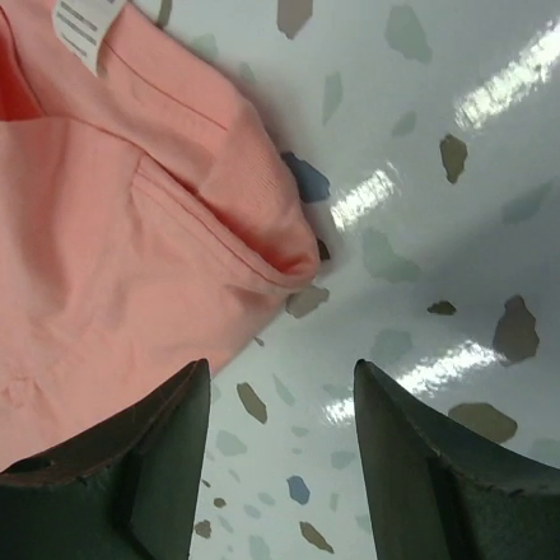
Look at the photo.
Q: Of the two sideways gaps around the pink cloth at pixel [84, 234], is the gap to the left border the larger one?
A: No
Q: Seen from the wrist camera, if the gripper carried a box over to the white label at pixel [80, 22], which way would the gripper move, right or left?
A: Left
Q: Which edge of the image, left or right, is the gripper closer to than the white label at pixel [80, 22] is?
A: Right
